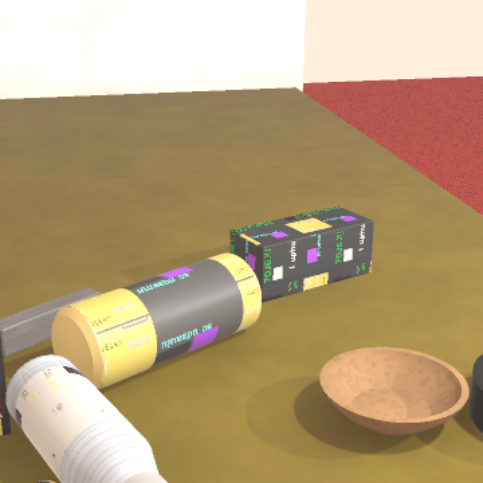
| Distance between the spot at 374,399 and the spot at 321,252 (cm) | 17.2 cm |
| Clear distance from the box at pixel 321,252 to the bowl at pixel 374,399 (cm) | 12.4 cm |
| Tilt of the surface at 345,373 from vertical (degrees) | 41 deg |
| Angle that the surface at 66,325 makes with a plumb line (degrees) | 1 deg |
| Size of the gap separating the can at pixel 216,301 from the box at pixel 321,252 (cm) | 3.5 cm |
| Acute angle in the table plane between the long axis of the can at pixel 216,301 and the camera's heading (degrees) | 47 deg |
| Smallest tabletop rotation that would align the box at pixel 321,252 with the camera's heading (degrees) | 56 deg |
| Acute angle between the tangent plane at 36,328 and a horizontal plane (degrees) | 90 deg |
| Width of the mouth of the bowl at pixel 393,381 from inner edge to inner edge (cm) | 7.4 cm |
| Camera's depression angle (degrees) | 21 deg |
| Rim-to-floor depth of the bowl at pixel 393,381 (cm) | 1.7 cm |
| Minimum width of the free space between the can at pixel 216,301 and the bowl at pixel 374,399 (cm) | 7.7 cm |
